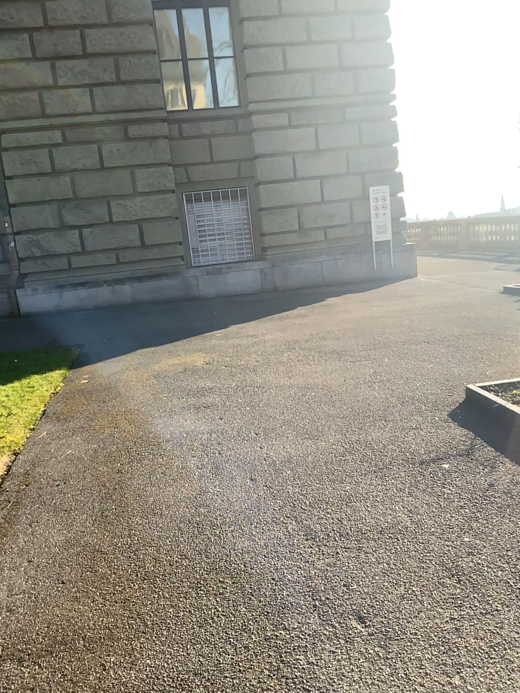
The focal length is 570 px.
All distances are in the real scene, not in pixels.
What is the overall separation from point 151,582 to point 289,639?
0.67 meters

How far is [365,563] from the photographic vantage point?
2383 millimetres

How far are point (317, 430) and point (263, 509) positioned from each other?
1020 millimetres

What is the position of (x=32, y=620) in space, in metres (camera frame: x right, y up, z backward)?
(-0.88, -1.09, -2.23)

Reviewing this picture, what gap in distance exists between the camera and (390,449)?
11.2 feet

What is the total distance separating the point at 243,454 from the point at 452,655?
1831mm

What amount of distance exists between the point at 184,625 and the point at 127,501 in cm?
106

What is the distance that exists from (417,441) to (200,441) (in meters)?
1.38

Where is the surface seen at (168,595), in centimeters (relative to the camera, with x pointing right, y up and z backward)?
(-36, -103, -230)

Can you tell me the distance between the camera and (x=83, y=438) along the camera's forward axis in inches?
159

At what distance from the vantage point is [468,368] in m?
4.82

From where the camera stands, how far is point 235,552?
8.34 ft

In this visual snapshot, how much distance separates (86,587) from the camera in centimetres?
239

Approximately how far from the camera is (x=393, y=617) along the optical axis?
207 centimetres

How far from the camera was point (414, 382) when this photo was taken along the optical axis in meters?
4.59

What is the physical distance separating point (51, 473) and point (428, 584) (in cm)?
232

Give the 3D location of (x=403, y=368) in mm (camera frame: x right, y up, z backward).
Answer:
(1247, -252, -4953)

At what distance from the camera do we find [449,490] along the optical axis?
2887 mm
